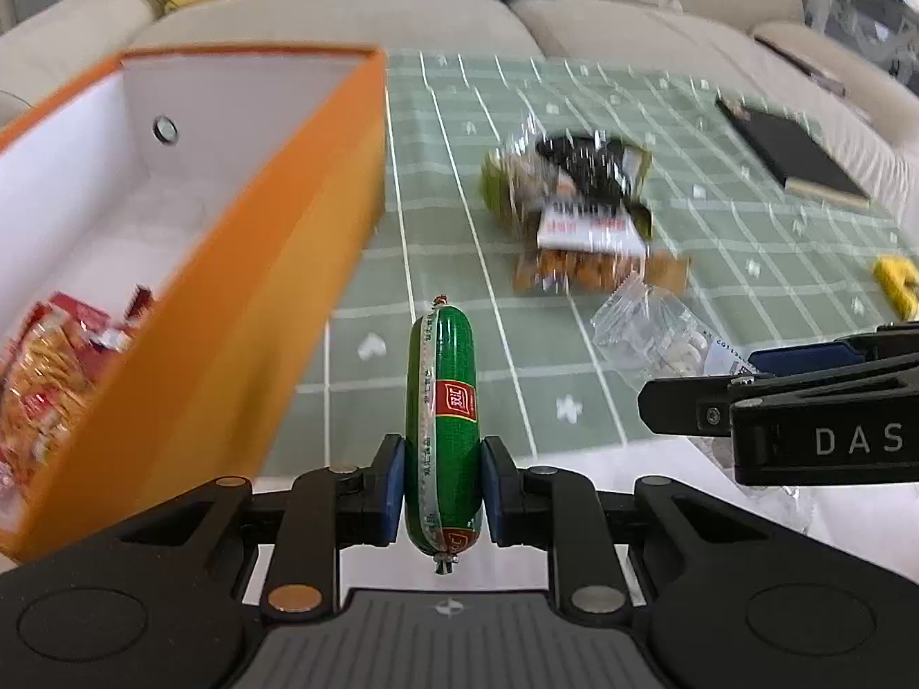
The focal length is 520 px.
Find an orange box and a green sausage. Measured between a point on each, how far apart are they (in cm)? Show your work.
Orange box: pixel (247, 221), depth ≈ 16.3 cm
Green sausage: pixel (444, 433), depth ≈ 13.9 cm
Gap in the image plane ≈ 9.3 cm
Depth gap = 16.3 − 13.9 = 2.4 cm
Straight-line distance = √(gap in the image plane² + depth gap²) = √(9.3² + 2.4²) = 9.6 cm
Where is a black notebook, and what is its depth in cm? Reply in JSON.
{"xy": [782, 143], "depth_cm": 49.1}
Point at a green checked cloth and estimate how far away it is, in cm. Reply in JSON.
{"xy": [782, 268], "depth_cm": 34.4}
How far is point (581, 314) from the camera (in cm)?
29.3
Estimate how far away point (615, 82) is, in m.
0.569
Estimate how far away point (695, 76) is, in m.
0.630
